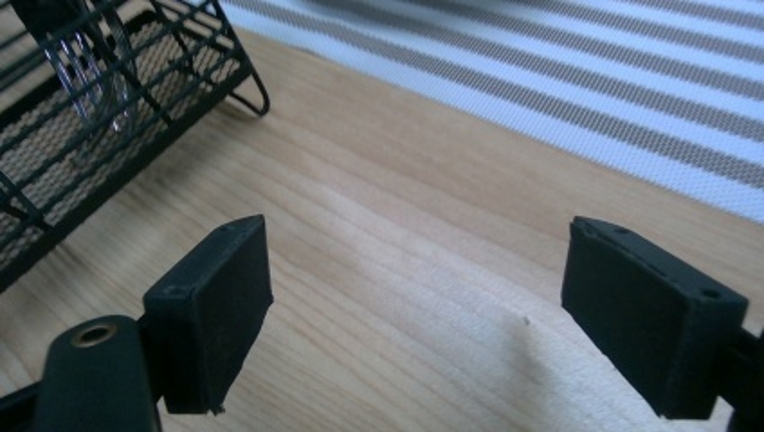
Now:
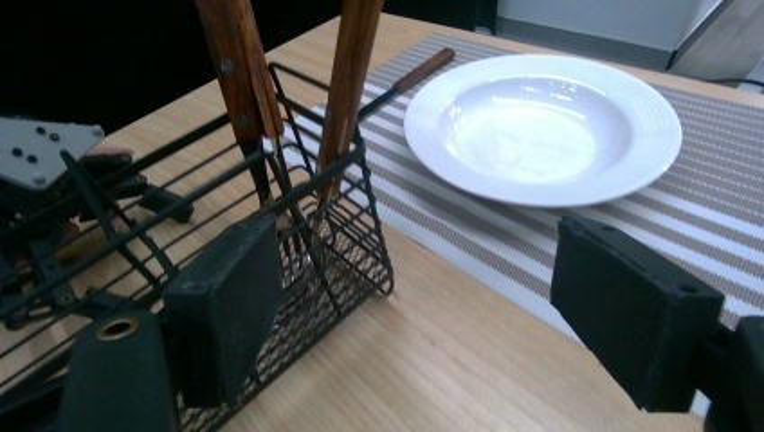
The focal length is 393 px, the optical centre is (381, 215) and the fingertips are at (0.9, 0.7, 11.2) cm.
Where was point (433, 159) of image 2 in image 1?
out of view
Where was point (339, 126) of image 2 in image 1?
out of view
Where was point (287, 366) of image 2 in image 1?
[101, 201]
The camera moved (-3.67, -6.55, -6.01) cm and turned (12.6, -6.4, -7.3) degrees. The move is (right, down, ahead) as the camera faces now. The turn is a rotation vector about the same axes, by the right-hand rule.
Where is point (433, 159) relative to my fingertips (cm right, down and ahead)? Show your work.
Same point in image 1: out of view, so can't triangulate
Estimated depth ~ 30.2 cm
Right of the camera = (x - centre x) * depth / focal length = (433 - 381) * 30.2 / 393 = 4.0 cm
Down from the camera = (y - centre y) * depth / focal length = (159 - 215) * 30.2 / 393 = -4.3 cm
Offset = (right, down, depth) - fingertips = (4.0, -4.3, 30.2) - (0.9, 0.7, 11.2) = (3.1, -5.0, 19.0) cm
Would closing now pinch that exact spot? no
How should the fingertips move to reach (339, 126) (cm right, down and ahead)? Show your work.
Same point in image 1: out of view, so can't triangulate
Estimated depth ~ 15.5 cm
Right of the camera = (x - centre x) * depth / focal length = (339 - 381) * 15.5 / 393 = -1.7 cm
Down from the camera = (y - centre y) * depth / focal length = (126 - 215) * 15.5 / 393 = -3.5 cm
Offset = (right, down, depth) - fingertips = (-1.7, -3.5, 15.5) - (0.9, 0.7, 11.2) = (-2.6, -4.2, 4.3) cm
Would closing now pinch that exact spot? no
